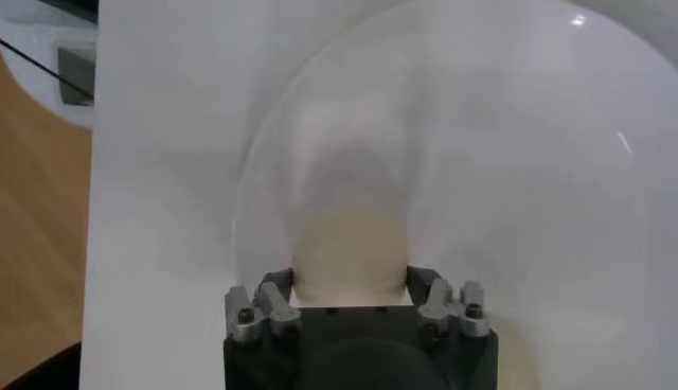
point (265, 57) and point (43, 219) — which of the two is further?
point (43, 219)

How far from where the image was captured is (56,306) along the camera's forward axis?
42.26 inches

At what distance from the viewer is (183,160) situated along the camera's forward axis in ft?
0.837

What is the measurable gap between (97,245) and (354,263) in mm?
196

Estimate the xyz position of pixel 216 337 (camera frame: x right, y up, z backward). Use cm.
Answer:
(-9.3, -10.1, -25.9)

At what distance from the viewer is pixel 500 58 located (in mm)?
225

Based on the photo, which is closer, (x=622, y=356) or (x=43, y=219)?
(x=622, y=356)

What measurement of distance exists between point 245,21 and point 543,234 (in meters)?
0.257

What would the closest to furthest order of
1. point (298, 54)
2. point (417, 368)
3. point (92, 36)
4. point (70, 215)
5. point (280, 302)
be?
1. point (417, 368)
2. point (280, 302)
3. point (298, 54)
4. point (92, 36)
5. point (70, 215)

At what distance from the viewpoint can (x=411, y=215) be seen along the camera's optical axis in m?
0.242

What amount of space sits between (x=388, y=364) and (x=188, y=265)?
185mm

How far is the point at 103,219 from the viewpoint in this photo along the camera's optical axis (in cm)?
26.1

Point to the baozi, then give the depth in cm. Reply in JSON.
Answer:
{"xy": [350, 249], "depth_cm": 22.9}

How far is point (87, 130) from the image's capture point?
1.033 metres

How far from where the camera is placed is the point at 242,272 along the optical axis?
23.1cm

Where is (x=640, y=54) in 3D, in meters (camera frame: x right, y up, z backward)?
(0.183, 0.090, -0.212)

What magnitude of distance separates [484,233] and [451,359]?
4.90 inches

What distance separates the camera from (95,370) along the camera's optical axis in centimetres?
26.6
